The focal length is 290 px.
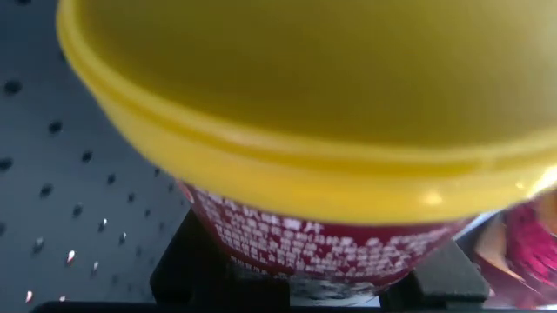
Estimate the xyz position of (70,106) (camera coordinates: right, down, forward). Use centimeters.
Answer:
(-10.5, -2.7, 14.2)

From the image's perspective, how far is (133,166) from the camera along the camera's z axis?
7.51 inches

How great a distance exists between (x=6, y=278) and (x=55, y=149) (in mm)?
74

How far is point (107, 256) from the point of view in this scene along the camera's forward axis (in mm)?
203

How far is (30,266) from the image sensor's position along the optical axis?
15.7cm

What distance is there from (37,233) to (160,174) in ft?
0.264

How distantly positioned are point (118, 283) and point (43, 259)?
7.5 cm

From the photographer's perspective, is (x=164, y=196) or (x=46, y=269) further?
(x=164, y=196)

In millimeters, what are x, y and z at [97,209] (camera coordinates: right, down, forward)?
(-116, 32, 179)

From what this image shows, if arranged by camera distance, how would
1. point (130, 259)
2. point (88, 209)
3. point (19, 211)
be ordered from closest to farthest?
point (19, 211)
point (88, 209)
point (130, 259)

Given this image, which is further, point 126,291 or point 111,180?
point 126,291

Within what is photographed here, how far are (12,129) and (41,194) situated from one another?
0.038m

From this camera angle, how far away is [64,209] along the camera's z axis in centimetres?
16.1

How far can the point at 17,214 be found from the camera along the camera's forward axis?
0.460 ft

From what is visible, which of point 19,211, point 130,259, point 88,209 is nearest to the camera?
point 19,211

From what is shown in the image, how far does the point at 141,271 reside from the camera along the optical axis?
0.242 metres

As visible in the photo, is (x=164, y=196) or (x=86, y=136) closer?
(x=86, y=136)

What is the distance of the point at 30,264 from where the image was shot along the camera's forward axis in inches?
6.17

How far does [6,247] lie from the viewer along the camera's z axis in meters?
0.142

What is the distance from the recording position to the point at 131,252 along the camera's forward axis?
0.734ft

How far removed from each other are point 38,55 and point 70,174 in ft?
0.211

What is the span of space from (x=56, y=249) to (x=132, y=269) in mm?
77

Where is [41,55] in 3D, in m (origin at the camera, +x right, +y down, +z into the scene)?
(-0.103, -0.045, 0.122)
